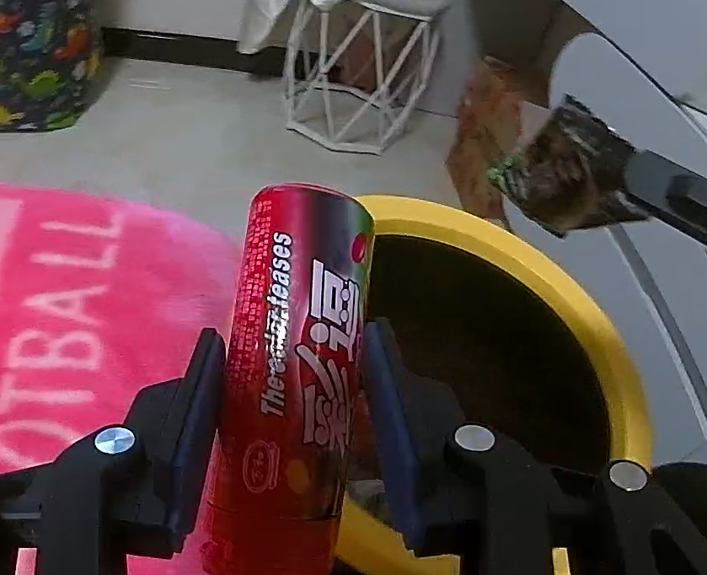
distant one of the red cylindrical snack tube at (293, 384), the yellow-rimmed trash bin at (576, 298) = yellow-rimmed trash bin
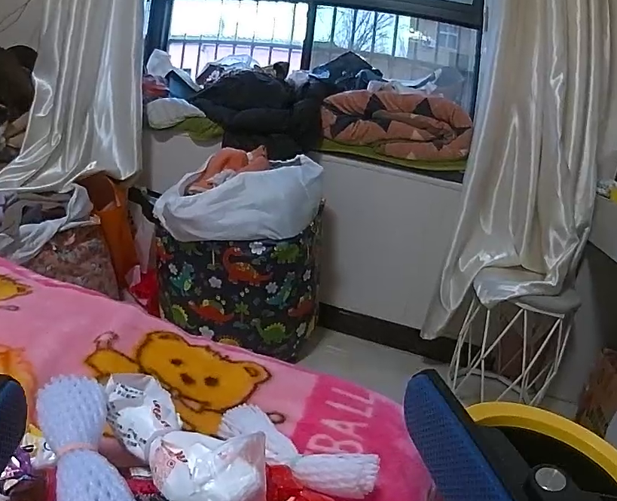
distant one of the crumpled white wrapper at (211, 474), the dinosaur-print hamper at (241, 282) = dinosaur-print hamper
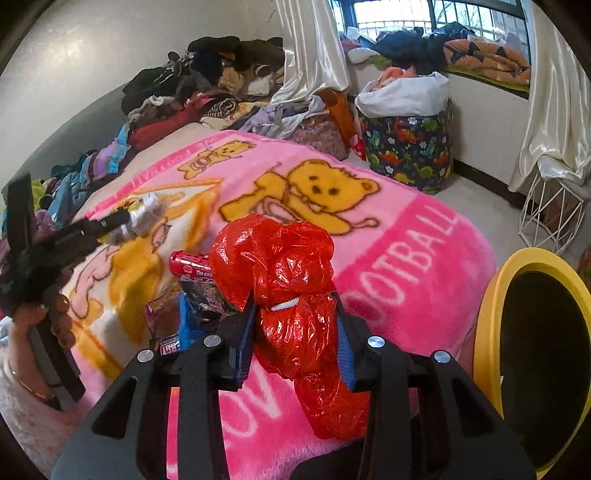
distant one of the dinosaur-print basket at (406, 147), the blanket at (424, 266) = dinosaur-print basket
